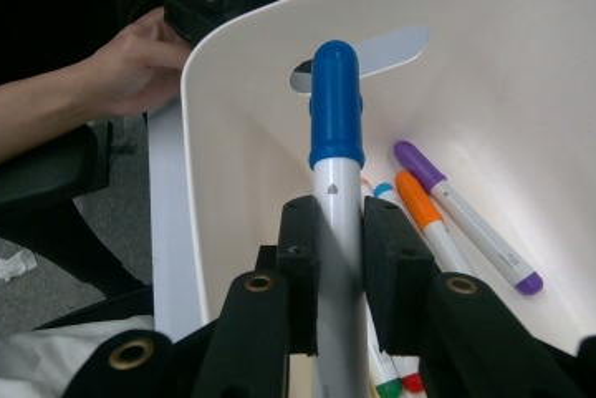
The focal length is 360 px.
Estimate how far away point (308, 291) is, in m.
0.075
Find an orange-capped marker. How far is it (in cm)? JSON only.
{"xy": [424, 219], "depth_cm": 24.1}
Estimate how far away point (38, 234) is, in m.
0.391
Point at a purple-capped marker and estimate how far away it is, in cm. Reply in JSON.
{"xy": [466, 216], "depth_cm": 24.1}
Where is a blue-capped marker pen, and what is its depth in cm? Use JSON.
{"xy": [335, 131], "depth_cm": 11.5}
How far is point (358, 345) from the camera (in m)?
0.089
